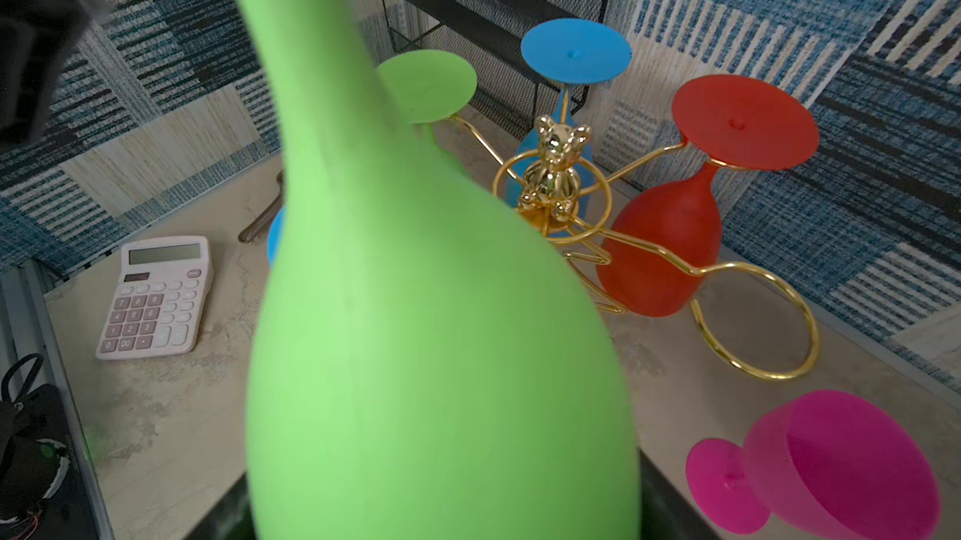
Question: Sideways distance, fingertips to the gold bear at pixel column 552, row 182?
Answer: 0.056 meters to the right, approximately.

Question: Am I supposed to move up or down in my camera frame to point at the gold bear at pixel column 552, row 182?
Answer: Go up to aim at the gold bear at pixel column 552, row 182.

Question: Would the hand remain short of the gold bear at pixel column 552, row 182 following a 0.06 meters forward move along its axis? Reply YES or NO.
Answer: YES

